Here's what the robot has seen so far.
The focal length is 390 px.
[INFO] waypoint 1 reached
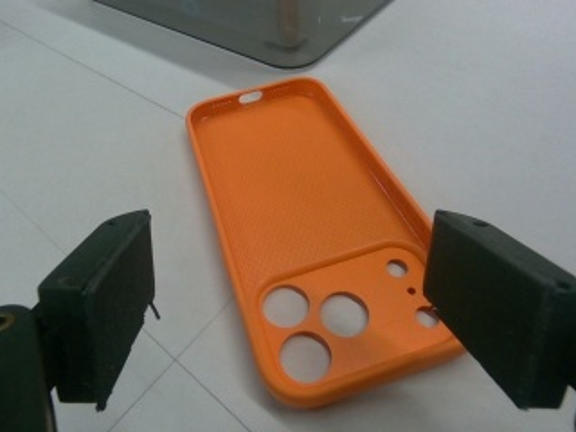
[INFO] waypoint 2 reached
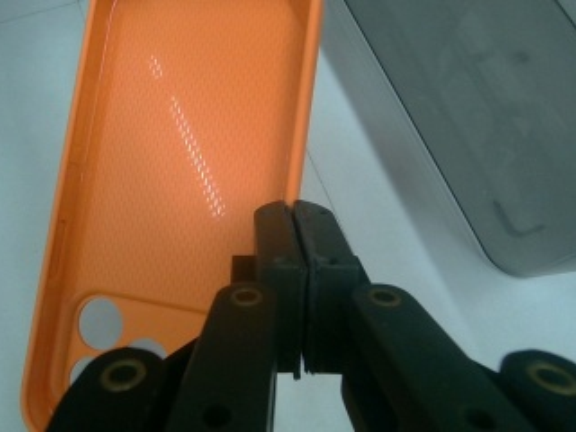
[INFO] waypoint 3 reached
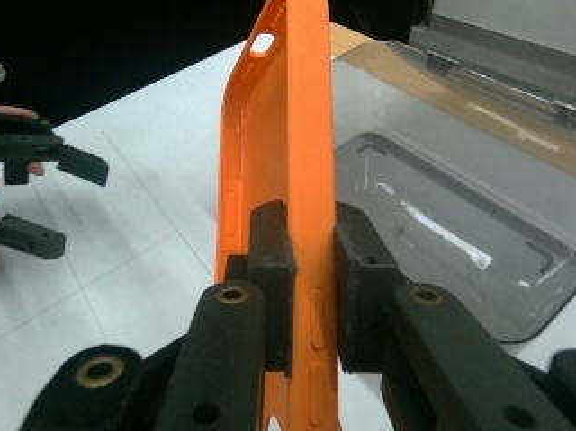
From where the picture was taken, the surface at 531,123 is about 11 in away.
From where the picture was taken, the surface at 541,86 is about 56 in away.
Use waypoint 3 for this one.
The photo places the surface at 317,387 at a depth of 3 in.
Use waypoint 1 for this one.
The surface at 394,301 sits 6 in from the camera.
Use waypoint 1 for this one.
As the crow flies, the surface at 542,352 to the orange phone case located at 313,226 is 4 in.
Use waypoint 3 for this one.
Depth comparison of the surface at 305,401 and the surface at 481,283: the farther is the surface at 481,283.
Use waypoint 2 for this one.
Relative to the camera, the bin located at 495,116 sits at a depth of 7 in.
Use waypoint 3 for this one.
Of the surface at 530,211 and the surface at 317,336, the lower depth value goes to the surface at 317,336.
